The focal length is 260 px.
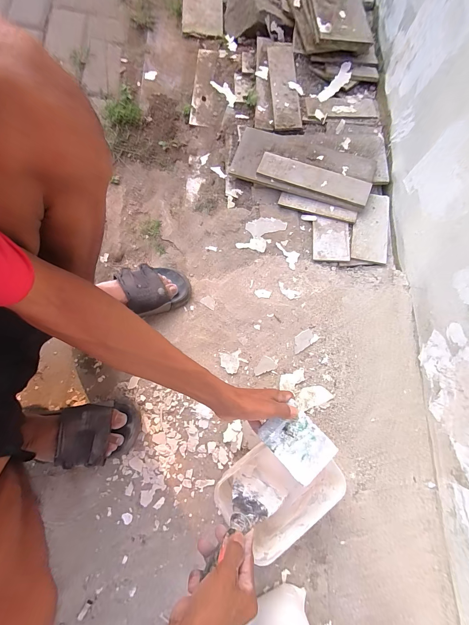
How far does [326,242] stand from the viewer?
2.120ft

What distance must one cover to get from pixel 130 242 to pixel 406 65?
2.607 feet

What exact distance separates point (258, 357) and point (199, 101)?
76.4 centimetres

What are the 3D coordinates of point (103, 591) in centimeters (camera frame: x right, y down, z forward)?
(-23.4, 49.9, 44.7)

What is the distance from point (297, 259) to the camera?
64.6cm

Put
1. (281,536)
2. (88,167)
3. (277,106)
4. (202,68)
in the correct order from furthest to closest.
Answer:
(202,68), (277,106), (281,536), (88,167)

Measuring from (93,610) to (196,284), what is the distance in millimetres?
639

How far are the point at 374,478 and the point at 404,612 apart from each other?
0.705ft

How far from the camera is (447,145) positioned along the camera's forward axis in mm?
527

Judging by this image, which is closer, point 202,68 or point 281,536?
point 281,536

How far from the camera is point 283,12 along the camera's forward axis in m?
0.83

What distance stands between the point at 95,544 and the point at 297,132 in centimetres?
104.2

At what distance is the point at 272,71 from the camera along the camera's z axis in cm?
77.6

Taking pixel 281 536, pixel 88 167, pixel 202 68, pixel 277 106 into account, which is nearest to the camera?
pixel 88 167

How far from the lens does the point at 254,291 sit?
600 mm

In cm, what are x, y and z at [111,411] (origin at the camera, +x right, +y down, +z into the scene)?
(-23.5, 19.1, 49.3)

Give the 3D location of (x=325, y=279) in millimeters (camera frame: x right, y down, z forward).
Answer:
(214, -76, 620)

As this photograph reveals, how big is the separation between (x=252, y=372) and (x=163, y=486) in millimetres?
272

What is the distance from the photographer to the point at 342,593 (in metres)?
0.45

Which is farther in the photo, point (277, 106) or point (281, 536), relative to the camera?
point (277, 106)

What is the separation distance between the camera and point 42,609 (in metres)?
0.18

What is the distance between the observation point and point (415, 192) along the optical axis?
0.60 meters

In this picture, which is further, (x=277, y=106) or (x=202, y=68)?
(x=202, y=68)
